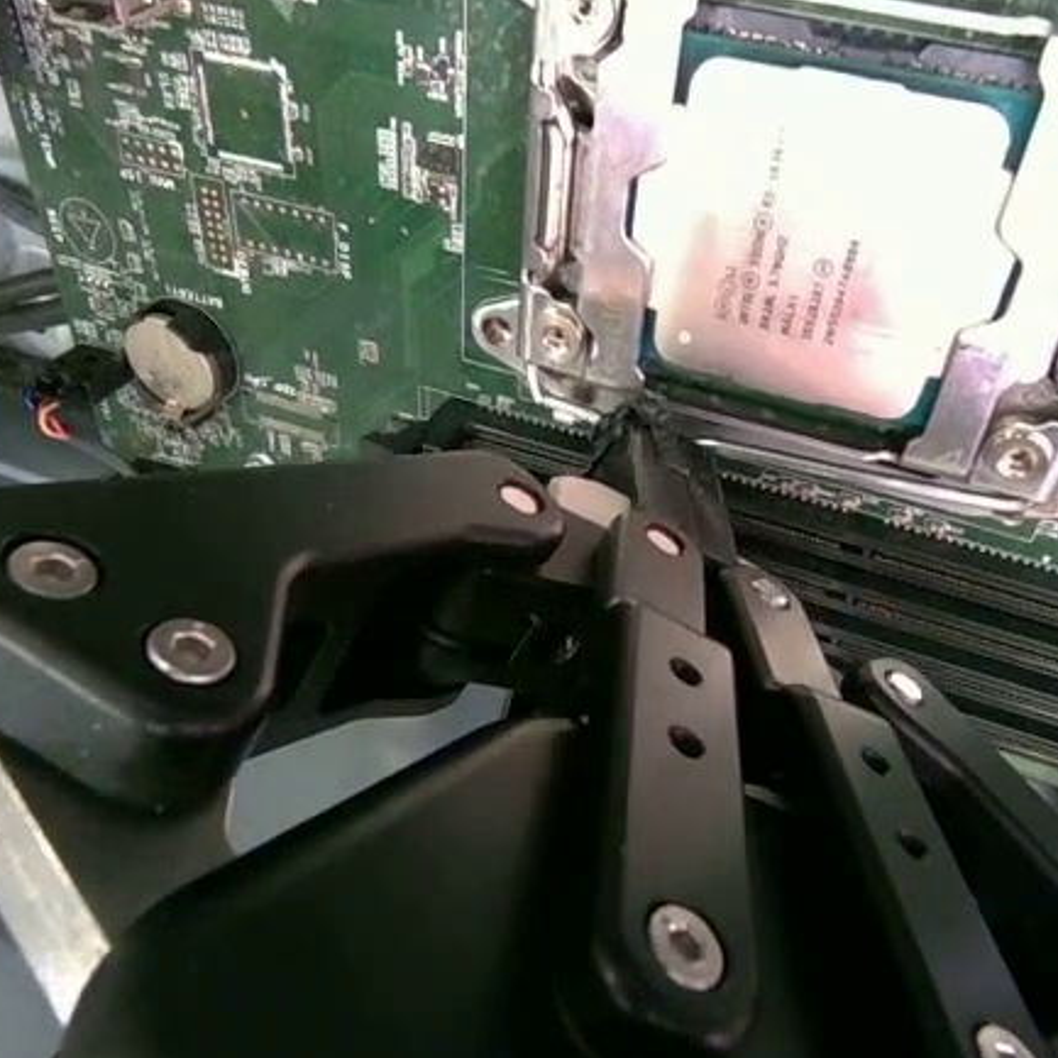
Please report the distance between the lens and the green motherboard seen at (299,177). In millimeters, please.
about 158 millimeters
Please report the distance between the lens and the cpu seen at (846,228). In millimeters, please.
about 124 millimeters
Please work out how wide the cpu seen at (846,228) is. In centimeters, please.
about 4.9 centimeters
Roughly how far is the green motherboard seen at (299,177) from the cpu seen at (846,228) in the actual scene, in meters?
about 0.089 meters
